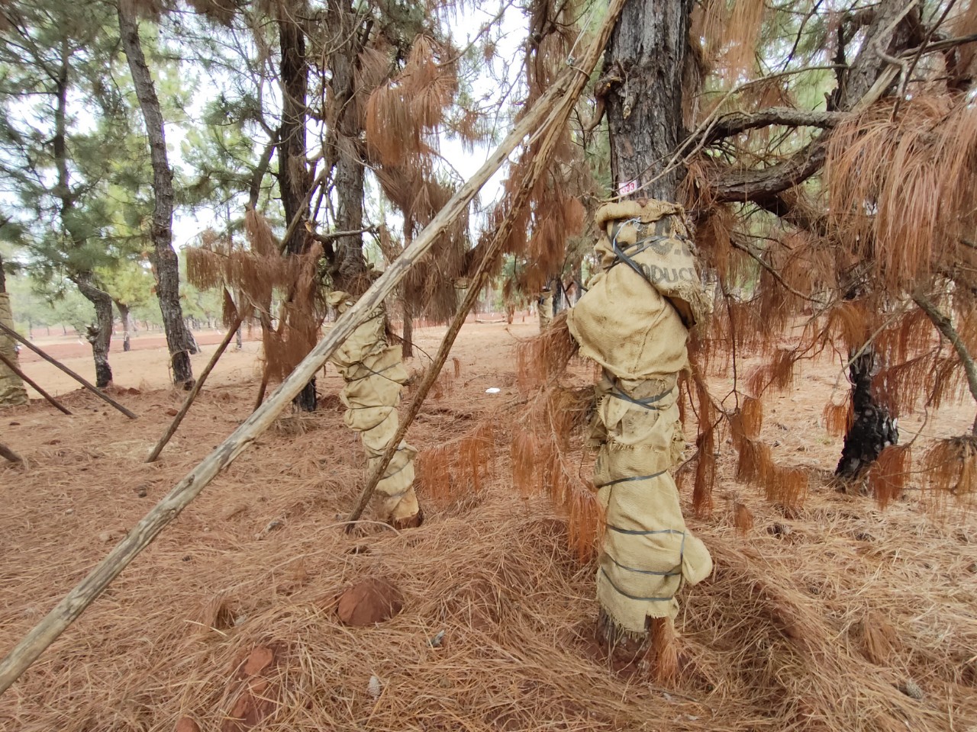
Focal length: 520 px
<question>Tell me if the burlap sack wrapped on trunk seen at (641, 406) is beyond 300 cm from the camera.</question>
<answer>No</answer>
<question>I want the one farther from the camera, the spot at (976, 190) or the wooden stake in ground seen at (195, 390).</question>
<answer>The wooden stake in ground seen at (195, 390)</answer>
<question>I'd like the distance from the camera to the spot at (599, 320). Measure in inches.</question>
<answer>Around 55.7 in</answer>
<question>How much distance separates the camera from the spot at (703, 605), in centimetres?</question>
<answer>Around 180.4 cm</answer>
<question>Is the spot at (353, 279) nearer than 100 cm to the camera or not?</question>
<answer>No</answer>
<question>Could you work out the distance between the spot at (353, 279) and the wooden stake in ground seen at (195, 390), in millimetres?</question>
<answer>Around 1567 mm</answer>
